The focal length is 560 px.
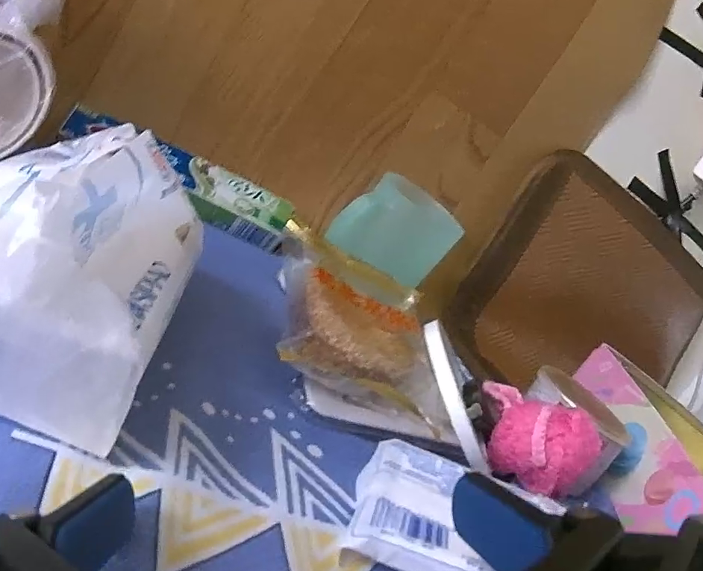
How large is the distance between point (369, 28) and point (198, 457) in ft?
1.31

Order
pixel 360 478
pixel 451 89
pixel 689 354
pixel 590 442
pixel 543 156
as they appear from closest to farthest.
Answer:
pixel 360 478 → pixel 590 442 → pixel 451 89 → pixel 543 156 → pixel 689 354

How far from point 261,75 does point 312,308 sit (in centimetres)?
28.8

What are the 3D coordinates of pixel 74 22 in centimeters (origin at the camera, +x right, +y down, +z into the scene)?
(-23.0, -23.6, 39.8)

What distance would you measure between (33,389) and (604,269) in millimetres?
565

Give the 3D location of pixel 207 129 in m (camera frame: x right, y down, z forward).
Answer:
(-0.124, -0.140, 0.465)

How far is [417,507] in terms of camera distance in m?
0.20

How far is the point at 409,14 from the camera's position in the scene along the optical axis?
1.483 ft

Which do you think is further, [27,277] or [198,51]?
[198,51]

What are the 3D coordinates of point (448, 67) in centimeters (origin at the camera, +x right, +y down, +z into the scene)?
(9.1, -20.1, 47.9)

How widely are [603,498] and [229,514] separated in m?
0.31

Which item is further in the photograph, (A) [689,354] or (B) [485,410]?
(A) [689,354]

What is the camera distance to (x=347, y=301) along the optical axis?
26.7 centimetres

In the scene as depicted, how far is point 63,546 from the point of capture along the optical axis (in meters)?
0.09

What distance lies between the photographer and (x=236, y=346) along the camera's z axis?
0.880ft

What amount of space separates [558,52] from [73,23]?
17.46 inches

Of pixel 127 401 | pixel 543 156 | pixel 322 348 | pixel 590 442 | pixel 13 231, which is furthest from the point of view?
pixel 543 156

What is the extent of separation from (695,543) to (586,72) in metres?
0.53

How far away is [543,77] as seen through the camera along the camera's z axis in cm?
49.4

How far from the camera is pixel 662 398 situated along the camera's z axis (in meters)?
0.54

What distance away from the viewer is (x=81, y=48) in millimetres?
409

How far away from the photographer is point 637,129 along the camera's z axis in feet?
1.76

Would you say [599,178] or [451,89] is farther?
[599,178]
